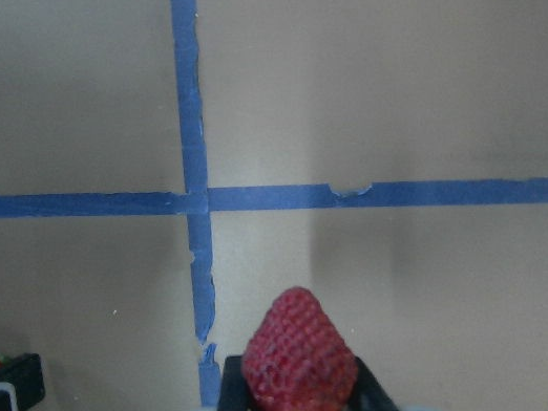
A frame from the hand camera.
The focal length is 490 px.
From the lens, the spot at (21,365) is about twenty centimetres away.
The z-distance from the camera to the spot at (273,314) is sixteen centimetres.
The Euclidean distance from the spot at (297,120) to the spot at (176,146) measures five centimetres.
